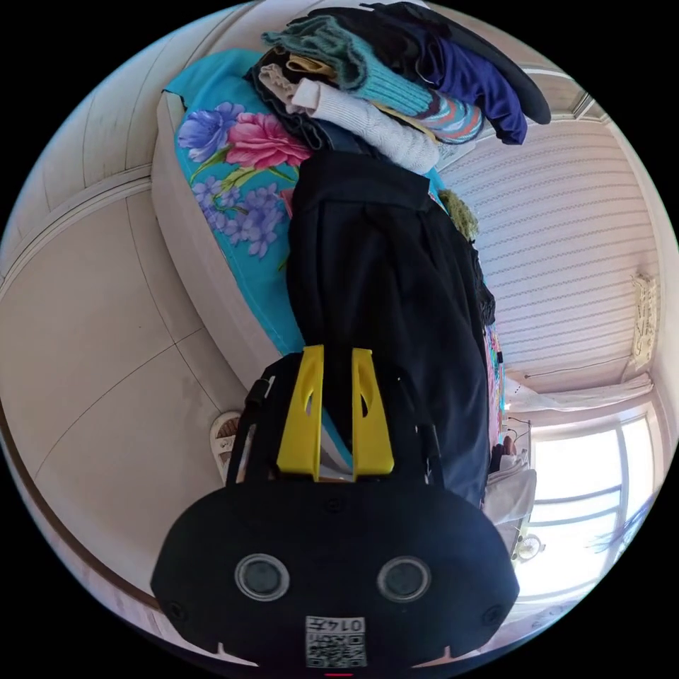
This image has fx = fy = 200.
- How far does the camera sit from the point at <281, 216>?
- 23.2 centimetres
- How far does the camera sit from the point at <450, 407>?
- 33.5 centimetres
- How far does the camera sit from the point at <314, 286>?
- 24.0 centimetres
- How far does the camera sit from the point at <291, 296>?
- 25.2 centimetres
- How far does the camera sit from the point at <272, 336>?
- 27.5 centimetres
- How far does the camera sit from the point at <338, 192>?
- 21.9 centimetres
